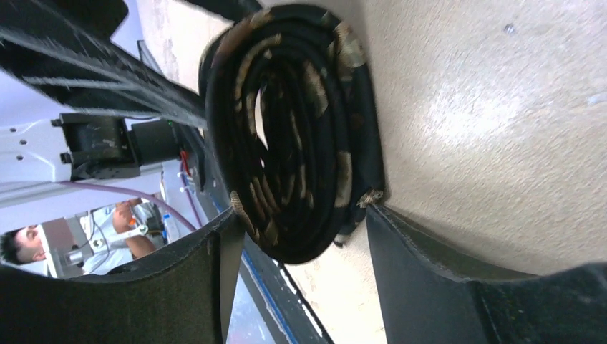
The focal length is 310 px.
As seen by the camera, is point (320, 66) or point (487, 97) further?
point (320, 66)

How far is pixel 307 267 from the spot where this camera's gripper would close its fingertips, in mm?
102

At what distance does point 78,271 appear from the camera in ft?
3.718

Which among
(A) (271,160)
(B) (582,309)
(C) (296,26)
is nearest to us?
(B) (582,309)

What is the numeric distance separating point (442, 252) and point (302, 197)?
0.083m

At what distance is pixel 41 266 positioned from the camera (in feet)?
3.631

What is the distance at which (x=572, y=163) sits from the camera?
81mm

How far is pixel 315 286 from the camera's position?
23.4 centimetres

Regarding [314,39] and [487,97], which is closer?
[487,97]

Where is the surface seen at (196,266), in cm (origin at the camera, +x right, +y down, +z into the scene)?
(-3.1, 2.4, 8.4)

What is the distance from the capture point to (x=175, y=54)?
40.7 centimetres

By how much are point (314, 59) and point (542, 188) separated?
0.094m

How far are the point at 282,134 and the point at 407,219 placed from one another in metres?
0.072

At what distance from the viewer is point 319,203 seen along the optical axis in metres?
0.152

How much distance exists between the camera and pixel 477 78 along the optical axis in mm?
95

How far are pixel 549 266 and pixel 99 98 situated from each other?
0.193m

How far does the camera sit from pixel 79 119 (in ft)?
1.252

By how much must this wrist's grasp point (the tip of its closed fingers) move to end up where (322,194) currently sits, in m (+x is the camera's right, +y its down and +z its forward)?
(0.008, -0.007, 0.001)

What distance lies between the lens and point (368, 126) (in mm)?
134

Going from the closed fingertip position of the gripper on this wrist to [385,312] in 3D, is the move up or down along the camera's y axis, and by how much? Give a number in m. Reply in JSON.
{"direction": "down", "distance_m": 0.035}

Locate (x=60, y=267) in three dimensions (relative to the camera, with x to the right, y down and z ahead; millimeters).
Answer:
(-873, 316, 1077)

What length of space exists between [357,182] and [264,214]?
0.045 meters

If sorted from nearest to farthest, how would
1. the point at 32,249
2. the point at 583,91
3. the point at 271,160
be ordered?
the point at 583,91 < the point at 271,160 < the point at 32,249

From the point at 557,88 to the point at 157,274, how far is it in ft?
0.350

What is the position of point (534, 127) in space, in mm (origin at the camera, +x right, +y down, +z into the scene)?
(63, -14, 86)

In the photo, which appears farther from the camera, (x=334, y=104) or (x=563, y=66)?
(x=334, y=104)

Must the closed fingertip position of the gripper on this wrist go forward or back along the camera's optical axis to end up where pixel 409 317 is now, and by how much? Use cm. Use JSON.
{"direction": "back", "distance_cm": 6.3}
